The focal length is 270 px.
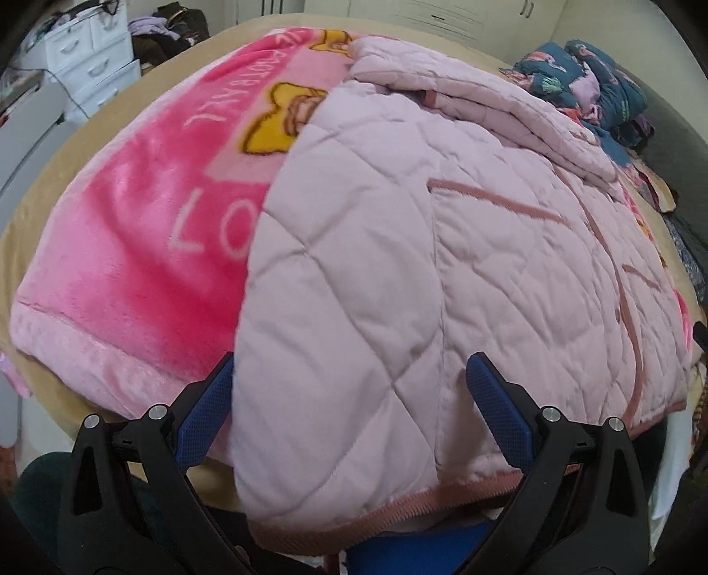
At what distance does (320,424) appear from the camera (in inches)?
3.28

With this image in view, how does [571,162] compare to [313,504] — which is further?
[571,162]

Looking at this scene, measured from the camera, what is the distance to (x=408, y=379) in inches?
4.10

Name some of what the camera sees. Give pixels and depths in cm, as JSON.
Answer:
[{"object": "pink cartoon blanket", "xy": [146, 247], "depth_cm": 13.0}, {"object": "pale pink quilted jacket", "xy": [442, 274], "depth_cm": 13.1}]

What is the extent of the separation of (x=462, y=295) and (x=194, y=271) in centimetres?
14.1

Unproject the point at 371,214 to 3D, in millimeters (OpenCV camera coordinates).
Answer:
(9, -33, 133)

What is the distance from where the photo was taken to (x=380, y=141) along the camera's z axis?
0.586ft

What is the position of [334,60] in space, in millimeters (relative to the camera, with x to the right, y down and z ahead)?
(-35, -395, 369)

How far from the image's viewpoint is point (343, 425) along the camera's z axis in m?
0.086

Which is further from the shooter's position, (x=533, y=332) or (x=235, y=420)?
(x=533, y=332)

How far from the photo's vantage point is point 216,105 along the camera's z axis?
228mm

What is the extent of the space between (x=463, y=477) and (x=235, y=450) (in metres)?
0.099

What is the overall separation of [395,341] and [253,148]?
0.196 m

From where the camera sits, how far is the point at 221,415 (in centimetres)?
8.4

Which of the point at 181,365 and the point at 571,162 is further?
the point at 571,162

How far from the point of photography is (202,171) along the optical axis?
0.565 feet

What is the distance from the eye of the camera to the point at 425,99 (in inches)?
9.88

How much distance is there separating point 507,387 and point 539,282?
0.084m
